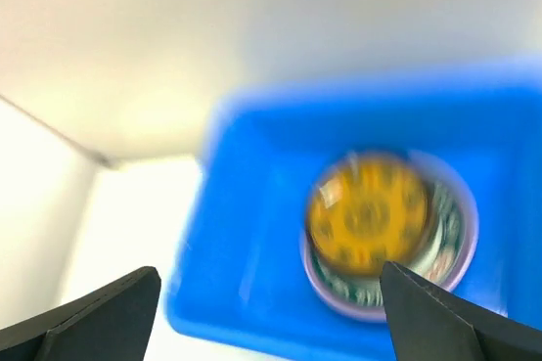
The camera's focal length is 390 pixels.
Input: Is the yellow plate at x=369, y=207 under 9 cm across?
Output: no
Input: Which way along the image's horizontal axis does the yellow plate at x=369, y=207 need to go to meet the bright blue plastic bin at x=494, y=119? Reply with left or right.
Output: right
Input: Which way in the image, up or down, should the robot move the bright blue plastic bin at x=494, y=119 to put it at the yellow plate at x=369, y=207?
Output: down
